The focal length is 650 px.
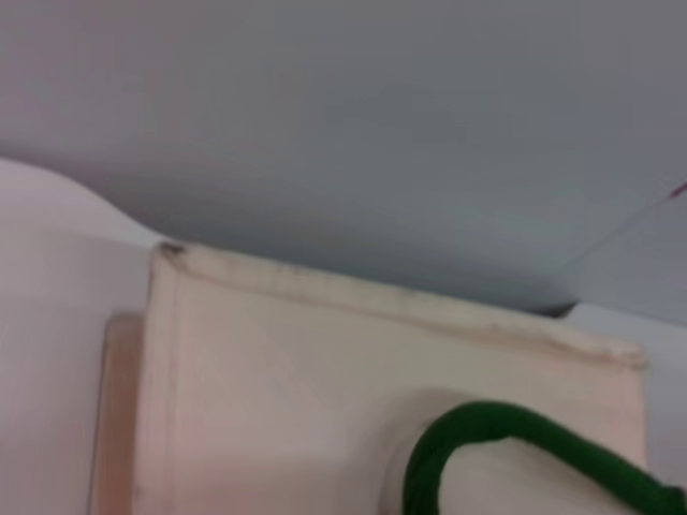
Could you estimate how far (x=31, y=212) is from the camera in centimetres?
28.6

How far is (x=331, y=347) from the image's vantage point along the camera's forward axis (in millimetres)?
257

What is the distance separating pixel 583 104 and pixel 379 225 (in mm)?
130

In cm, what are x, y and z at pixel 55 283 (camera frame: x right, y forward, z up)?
(-11.7, 27.5, -1.0)

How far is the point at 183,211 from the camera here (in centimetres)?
36.2

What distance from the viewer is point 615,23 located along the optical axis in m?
0.268

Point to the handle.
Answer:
[483, 440]

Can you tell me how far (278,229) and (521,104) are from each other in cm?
15.3

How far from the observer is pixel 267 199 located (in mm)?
357

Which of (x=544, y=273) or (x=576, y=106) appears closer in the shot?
(x=576, y=106)

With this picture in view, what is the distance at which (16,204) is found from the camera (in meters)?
0.285

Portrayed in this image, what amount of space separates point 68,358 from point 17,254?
1.93 inches

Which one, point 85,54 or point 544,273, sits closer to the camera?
point 85,54

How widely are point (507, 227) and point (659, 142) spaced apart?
0.096 metres

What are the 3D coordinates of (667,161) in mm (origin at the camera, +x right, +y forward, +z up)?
(175, 350, 53)

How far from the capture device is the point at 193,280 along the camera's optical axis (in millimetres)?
237

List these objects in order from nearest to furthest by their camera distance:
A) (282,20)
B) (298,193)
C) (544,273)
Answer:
1. (282,20)
2. (298,193)
3. (544,273)

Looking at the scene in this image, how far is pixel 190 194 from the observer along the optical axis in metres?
0.349
